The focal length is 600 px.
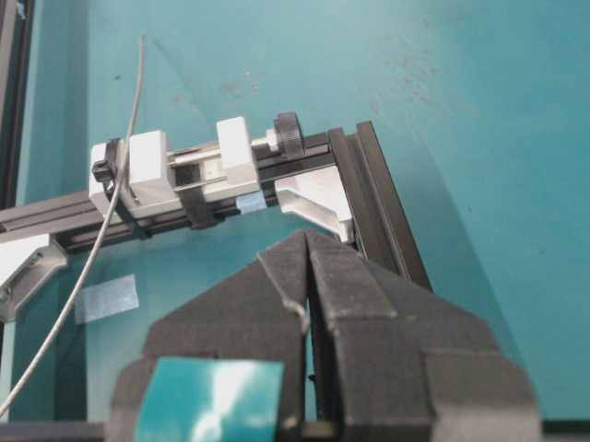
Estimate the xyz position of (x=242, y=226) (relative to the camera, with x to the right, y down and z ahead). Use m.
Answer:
(-0.023, -0.001, 0.288)

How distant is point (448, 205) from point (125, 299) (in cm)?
15.5

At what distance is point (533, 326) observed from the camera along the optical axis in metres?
0.242

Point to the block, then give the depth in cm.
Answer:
(152, 166), 23.6 cm

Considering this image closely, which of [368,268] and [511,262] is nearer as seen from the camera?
[368,268]

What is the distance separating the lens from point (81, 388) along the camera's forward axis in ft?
0.828

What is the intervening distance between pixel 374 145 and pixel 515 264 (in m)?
0.080

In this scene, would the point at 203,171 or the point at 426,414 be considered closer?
the point at 426,414

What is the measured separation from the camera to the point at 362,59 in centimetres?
34.2

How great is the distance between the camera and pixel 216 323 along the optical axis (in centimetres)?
8.4

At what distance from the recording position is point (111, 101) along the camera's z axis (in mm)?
351

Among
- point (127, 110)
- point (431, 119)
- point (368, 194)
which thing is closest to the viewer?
point (368, 194)

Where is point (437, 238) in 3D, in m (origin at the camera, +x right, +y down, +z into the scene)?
(0.066, 0.004, 0.270)

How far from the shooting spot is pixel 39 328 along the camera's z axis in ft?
0.891

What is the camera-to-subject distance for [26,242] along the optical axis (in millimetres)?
255

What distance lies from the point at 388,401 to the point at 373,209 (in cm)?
17.7

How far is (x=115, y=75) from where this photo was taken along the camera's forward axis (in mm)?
364

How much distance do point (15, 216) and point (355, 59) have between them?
0.654 ft
